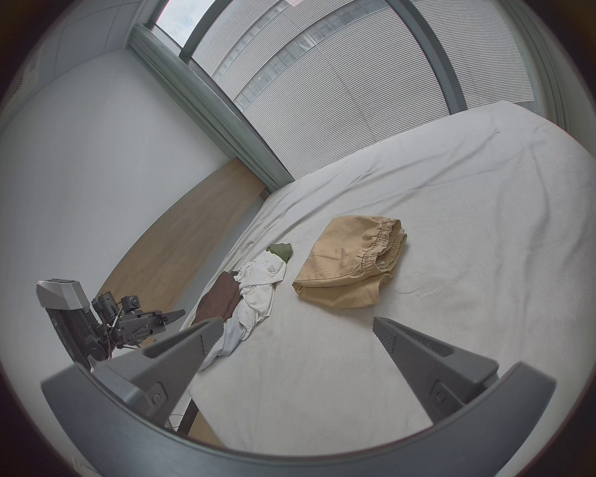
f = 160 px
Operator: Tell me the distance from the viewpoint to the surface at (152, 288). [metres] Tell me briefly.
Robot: In this image, the depth of the surface at (152, 288) is roughly 0.683 metres.
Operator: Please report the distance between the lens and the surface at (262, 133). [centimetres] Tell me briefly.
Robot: From where the picture was taken, the surface at (262, 133) is about 118.9 centimetres away.
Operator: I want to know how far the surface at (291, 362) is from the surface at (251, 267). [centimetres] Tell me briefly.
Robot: The distance of the surface at (291, 362) from the surface at (251, 267) is about 35.8 centimetres.
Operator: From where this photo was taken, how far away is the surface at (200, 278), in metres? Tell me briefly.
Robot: From the lens, the surface at (200, 278) is about 0.909 metres away.
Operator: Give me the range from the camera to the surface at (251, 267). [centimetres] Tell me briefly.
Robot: Measured from the camera, the surface at (251, 267) is 57.4 centimetres away.
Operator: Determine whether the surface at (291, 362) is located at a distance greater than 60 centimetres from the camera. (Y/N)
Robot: N.
